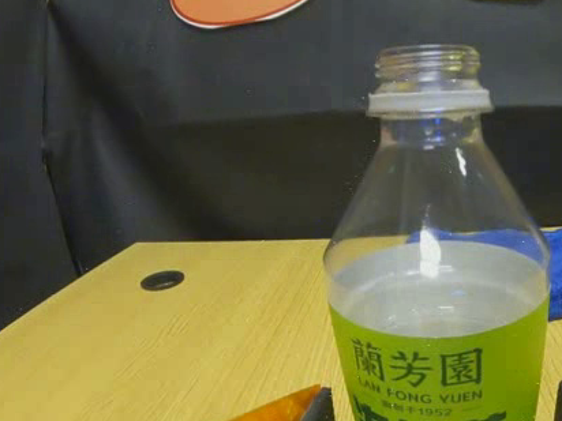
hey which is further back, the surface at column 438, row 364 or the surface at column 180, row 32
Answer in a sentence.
Of the surface at column 438, row 364 and the surface at column 180, row 32, the more remote from the camera is the surface at column 180, row 32.
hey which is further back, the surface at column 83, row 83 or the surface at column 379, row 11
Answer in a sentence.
Of the surface at column 83, row 83 and the surface at column 379, row 11, the more remote from the camera is the surface at column 83, row 83.
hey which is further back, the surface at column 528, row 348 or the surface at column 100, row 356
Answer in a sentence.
Of the surface at column 528, row 348 and the surface at column 100, row 356, the more remote from the camera is the surface at column 100, row 356.
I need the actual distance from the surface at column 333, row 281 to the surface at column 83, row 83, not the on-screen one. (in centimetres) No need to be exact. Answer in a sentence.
The Euclidean distance from the surface at column 333, row 281 to the surface at column 83, row 83 measures 69 cm.
